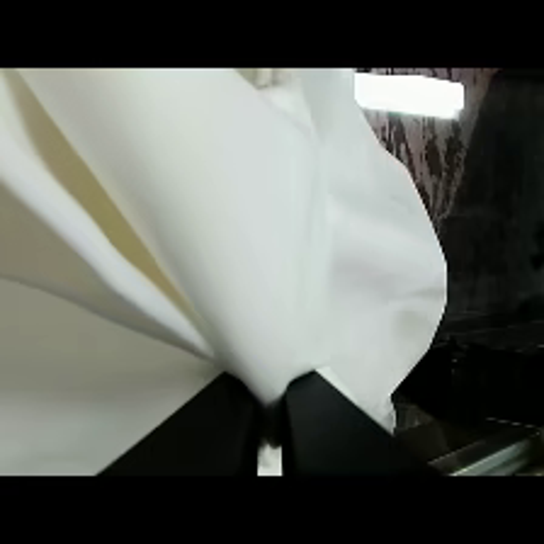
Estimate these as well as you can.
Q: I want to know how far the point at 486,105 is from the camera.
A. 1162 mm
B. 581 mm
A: B. 581 mm
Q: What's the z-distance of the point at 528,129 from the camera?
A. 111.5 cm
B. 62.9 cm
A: B. 62.9 cm
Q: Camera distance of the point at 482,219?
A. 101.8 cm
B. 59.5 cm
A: B. 59.5 cm
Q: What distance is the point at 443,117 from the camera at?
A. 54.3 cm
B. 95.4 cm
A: A. 54.3 cm
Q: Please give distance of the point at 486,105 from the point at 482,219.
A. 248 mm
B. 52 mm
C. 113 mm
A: C. 113 mm
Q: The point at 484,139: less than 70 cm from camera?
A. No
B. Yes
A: B. Yes
